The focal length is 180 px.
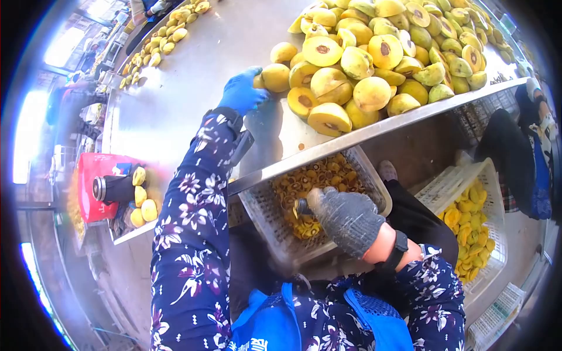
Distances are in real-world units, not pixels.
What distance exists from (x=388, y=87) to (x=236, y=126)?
0.805ft

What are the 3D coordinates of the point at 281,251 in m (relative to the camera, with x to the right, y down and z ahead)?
(-0.022, 0.213, 0.509)

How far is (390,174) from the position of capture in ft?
2.002

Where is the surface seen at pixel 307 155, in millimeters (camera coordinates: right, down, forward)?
(29, -39, 285)

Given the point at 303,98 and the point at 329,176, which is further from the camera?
the point at 329,176

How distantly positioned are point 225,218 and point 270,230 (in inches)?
11.47

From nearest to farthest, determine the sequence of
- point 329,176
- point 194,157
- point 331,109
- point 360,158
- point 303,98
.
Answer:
point 194,157
point 331,109
point 303,98
point 360,158
point 329,176

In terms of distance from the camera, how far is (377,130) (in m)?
0.248

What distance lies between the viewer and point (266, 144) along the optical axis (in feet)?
1.163

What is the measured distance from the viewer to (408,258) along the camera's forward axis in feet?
0.617

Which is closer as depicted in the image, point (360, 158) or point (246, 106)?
point (246, 106)

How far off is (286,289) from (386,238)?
0.175m

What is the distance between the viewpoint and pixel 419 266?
17.7 cm

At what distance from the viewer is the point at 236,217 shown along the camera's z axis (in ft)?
2.085

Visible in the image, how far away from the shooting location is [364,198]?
0.258 metres

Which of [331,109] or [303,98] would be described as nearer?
[331,109]

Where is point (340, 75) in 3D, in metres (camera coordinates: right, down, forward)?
(0.084, -0.172, 0.250)

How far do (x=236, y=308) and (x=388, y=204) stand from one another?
442 mm

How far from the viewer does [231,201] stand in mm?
640

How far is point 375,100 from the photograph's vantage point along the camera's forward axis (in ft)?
0.746

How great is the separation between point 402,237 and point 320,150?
0.182m

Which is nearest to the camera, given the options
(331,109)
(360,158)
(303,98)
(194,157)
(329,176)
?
(194,157)

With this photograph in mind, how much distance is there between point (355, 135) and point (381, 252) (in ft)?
0.574
